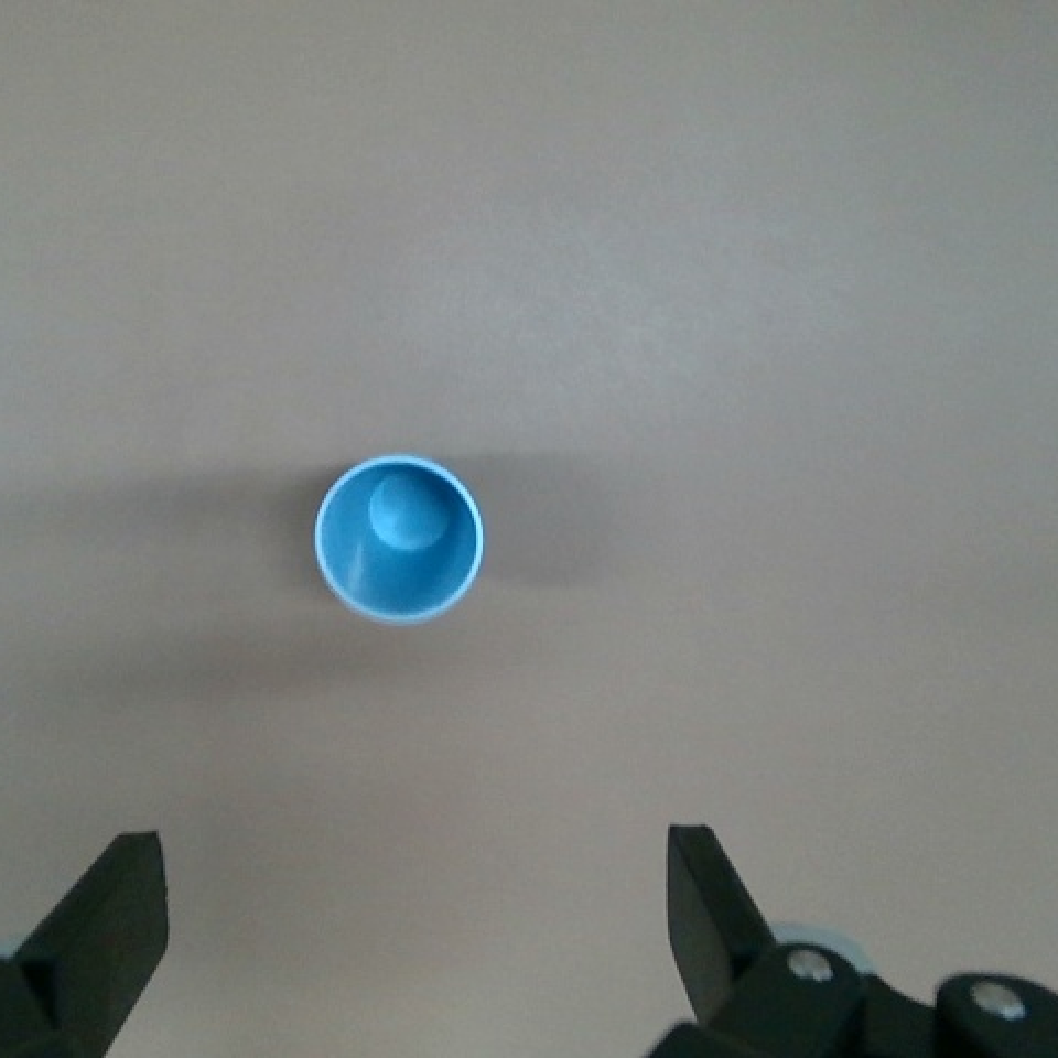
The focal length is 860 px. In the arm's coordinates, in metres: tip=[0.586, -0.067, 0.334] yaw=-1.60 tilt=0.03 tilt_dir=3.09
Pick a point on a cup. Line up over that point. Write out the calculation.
Cup: at (402, 538)
Going straight down, the gripper lands at: (447, 568)
Offset right in the image ≈ -0.026 m
Offset up in the image ≈ 0.009 m
Image right, in the arm's axes = (cos(yaw), sin(yaw)) = (cos(-1.60), sin(-1.60)) = (-0.029, -1.000)
Image up, in the arm's axes = (-sin(yaw), cos(yaw)) = (1.000, -0.029)
Move = offset right × image right + offset up × image up = -0.026 × (-0.029, -1.000) + 0.009 × (1.000, -0.029) = (0.010, 0.026) m
New position = tip + move = (0.586, -0.067) + (0.010, 0.026) = (0.596, -0.041) m
Length of the move = √(0.010² + 0.026²) = 0.028 m
Lined up before the move (within 0.02 m)? 0.028 ≥ 0.02, so no
